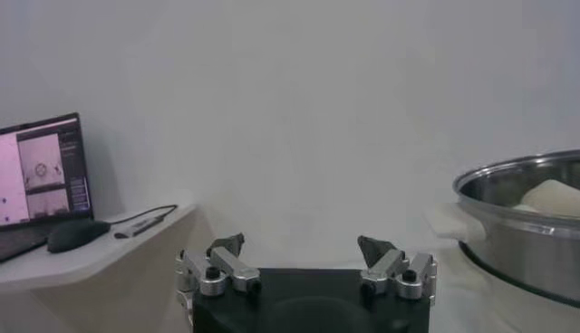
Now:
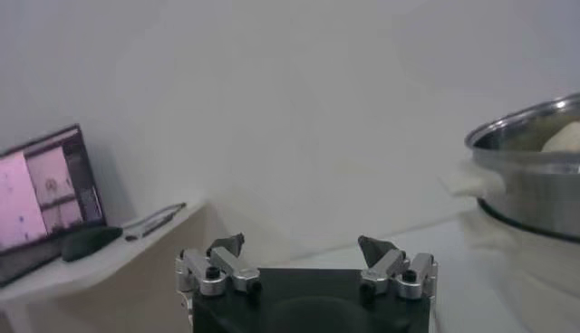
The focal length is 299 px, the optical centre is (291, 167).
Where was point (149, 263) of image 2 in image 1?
[130, 260]
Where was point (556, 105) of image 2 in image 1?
[537, 160]
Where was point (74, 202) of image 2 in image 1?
[63, 190]
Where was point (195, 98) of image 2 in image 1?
[198, 103]
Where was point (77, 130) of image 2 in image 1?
[76, 119]
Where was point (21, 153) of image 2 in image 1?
[14, 135]
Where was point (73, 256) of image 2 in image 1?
[60, 248]
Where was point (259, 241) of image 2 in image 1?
[244, 250]
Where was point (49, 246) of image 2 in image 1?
[31, 233]
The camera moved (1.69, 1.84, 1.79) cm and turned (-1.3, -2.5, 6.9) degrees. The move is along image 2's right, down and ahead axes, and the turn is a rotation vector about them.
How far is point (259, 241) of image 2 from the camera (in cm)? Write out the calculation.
Same point in image 1: (244, 250)
Lens distortion: small
Without the rotation = (244, 250) rotated by (1.3, 2.5, -6.9) degrees = (267, 247)
Shift in x = 267 − 259 = 8 px, too small to triangulate
Estimated depth ≈ 72.0 cm
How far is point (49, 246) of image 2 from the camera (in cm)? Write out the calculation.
Same point in image 1: (31, 233)
Lens distortion: small
Without the rotation = (31, 233) rotated by (1.3, 2.5, -6.9) degrees = (63, 252)
Shift in x = 63 − 49 = 14 px
Pixels from centre = 63 − 291 = -228 px
Depth = (focal length × move right − pixels from centre × move ahead) / shift = (299 × 1.69 − (-228) × 1.79) / 14 = (505.31 − (-408.12)) / 14 = 913.43 / 14 = 65.2 cm
